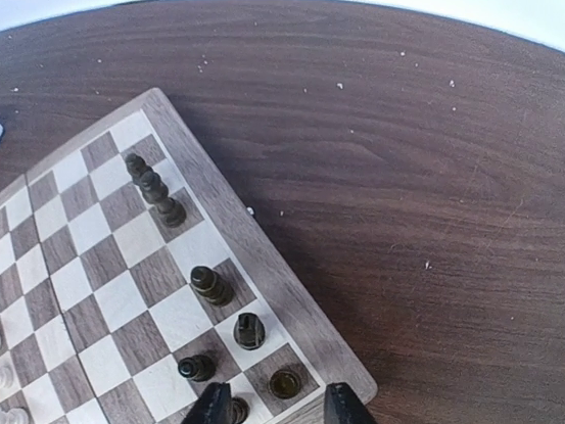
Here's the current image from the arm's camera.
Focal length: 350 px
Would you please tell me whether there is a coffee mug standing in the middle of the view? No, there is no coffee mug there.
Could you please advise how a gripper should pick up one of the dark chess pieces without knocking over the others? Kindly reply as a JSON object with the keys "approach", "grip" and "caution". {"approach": "come straight down from above with the fingers open just wider than the piece", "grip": "close gently around the upper part of the piece", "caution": "lift straight up before moving sideways so neighbouring pieces are not bumped"}
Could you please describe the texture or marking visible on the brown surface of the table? Dark wood grain with small pale specks
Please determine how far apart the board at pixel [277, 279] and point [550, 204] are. Best guess: 236mm.
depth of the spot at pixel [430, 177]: About 250mm from the camera.
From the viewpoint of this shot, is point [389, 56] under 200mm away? No
